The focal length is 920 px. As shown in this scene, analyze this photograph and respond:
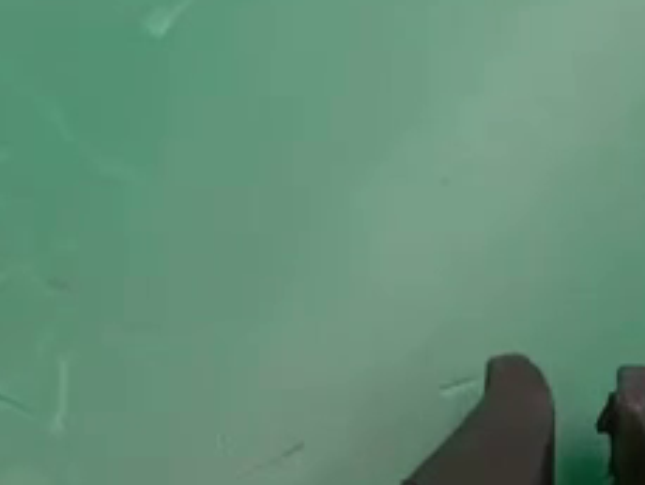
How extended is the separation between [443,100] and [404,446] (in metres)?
0.050

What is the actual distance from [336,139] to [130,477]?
50 mm

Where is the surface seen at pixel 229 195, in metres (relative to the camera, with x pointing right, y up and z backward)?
(-0.011, 0.006, -0.122)

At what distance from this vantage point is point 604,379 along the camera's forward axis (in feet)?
0.370

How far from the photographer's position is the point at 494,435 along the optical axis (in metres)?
0.080

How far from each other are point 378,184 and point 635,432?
0.170ft

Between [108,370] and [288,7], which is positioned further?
[288,7]

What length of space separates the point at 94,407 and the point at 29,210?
0.026m

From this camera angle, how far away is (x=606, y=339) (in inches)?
4.57

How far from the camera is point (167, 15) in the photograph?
0.436ft

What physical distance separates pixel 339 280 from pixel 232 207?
17 millimetres

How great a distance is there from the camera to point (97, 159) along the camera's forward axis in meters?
0.123

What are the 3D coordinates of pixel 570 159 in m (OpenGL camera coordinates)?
(0.035, 0.012, -0.127)

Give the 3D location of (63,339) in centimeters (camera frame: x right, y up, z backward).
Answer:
(-3.0, -1.1, -11.4)

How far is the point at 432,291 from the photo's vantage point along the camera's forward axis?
0.117 metres

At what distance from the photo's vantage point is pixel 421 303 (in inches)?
4.60

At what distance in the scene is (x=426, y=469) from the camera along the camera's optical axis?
0.246ft

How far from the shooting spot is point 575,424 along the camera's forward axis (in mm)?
111

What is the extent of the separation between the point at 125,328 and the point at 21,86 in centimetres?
3.5
